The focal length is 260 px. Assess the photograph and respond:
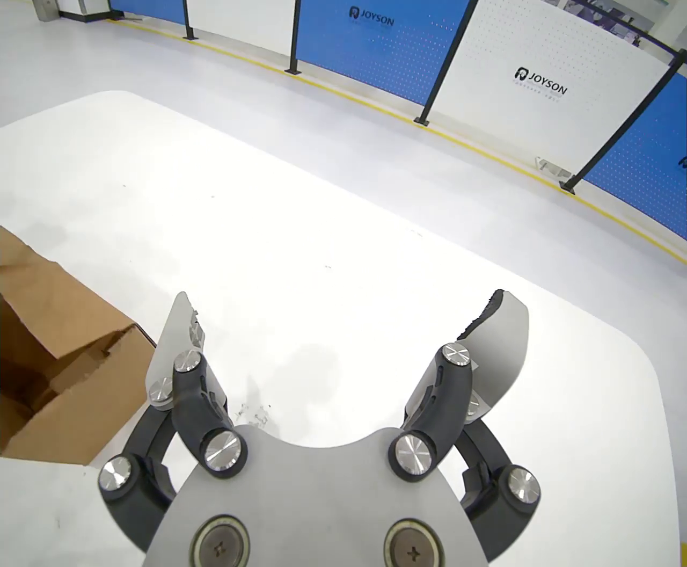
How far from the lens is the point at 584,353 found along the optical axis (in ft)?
0.926

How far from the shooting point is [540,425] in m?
0.226

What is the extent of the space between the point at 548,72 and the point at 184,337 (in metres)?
2.639

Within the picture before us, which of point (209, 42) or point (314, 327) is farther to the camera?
point (209, 42)

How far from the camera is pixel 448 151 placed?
200.8cm

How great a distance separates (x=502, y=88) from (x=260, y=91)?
6.300 feet

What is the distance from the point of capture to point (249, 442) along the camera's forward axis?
6.2cm

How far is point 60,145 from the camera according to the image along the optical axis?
350 mm

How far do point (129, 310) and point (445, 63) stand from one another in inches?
102.66

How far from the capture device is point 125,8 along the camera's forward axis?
9.113 ft

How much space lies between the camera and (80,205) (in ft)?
0.957

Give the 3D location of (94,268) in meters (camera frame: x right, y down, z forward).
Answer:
(-0.223, -0.012, 0.249)

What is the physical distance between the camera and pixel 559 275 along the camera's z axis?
54.70 inches

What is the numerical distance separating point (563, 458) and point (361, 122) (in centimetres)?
232.6

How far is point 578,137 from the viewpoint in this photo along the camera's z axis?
1.752m

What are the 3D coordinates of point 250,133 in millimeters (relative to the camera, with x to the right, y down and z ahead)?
(-500, -971, 1701)

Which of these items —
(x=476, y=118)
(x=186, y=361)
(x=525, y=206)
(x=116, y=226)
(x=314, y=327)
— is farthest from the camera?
(x=476, y=118)

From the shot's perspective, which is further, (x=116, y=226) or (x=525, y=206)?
(x=525, y=206)

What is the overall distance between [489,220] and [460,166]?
586 mm

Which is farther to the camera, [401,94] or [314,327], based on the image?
[401,94]

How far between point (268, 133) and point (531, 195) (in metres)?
1.990

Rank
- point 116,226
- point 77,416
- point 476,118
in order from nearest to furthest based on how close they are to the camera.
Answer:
1. point 77,416
2. point 116,226
3. point 476,118

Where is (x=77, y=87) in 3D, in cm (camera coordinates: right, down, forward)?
(-185.7, -146.8, 180.2)
